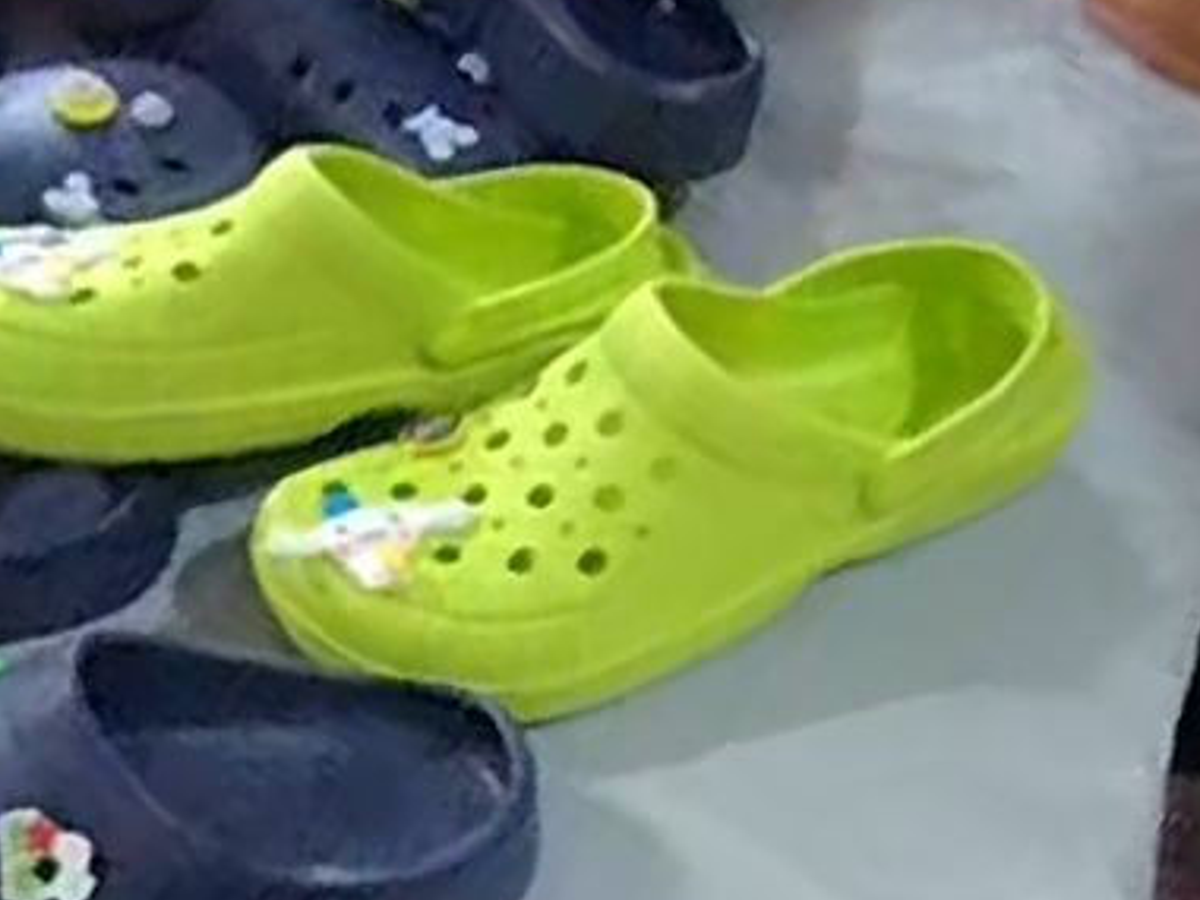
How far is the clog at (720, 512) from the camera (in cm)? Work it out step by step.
Endpoints: (312, 660), (1043, 279)
Actual size ≈ 27.4 cm
Size in pixels = √((1043 − 312)² + (660 − 279)²) = 824 px
Focal length ≈ 2040 px
Distance = focal length × actual size / size in pixels = 2040 × 27.4 / 824 = 67.8 cm
